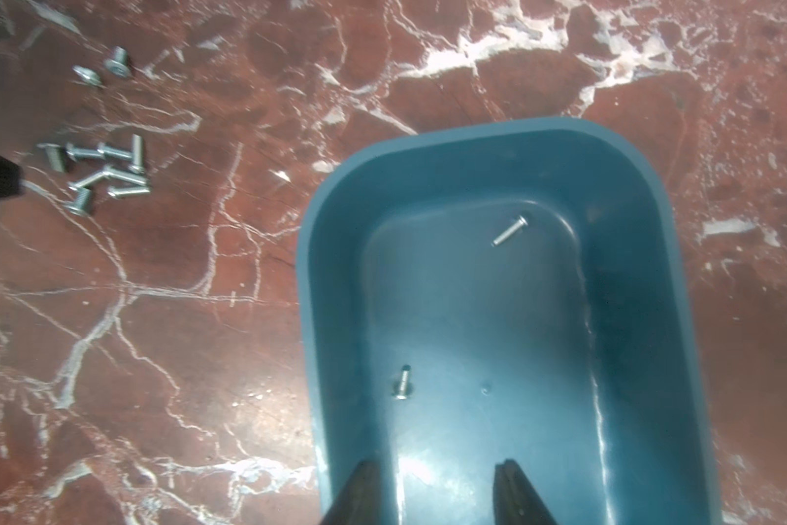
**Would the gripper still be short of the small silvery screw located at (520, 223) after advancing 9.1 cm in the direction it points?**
Yes

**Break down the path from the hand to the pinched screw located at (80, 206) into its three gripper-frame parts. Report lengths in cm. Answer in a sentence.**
It's 22.4 cm left, 3.7 cm up and 14.2 cm forward.

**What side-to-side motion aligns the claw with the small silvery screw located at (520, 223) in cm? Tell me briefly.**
Something like 5.1 cm right.

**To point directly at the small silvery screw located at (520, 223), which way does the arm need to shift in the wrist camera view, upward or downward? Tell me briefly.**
Up, toward the small silvery screw located at (520, 223).

